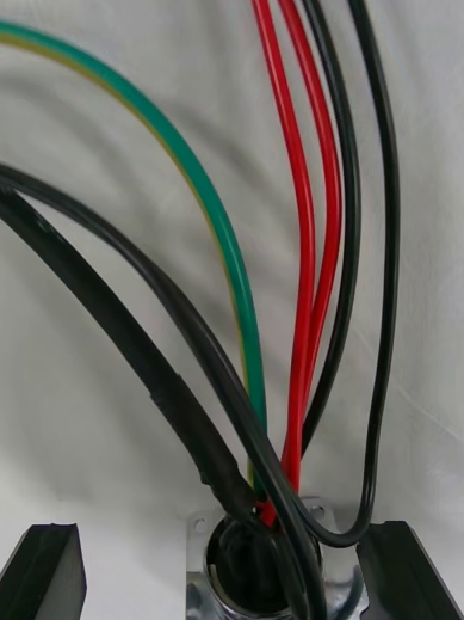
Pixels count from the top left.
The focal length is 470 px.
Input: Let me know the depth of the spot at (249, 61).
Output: about 7.2cm
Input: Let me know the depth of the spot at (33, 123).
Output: about 7.8cm
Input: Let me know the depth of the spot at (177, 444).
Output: about 9.2cm
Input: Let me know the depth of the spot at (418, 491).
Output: about 8.7cm
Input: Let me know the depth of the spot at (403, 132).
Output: about 7.1cm
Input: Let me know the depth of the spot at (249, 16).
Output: about 7.0cm
